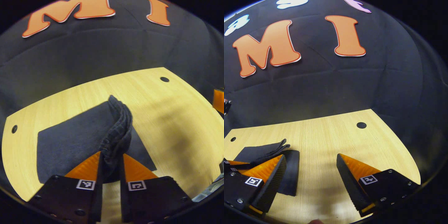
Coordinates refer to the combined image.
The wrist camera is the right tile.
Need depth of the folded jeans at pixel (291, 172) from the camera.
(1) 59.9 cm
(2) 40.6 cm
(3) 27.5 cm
(3)
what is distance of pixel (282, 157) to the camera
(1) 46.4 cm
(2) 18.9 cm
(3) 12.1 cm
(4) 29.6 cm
(3)
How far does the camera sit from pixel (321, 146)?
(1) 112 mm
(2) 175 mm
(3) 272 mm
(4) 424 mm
(4)
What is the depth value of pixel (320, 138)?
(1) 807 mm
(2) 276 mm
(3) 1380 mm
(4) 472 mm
(4)
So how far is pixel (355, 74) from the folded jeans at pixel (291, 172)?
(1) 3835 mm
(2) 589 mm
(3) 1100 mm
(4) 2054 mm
(2)
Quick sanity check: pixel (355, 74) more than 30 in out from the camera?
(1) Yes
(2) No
(2)
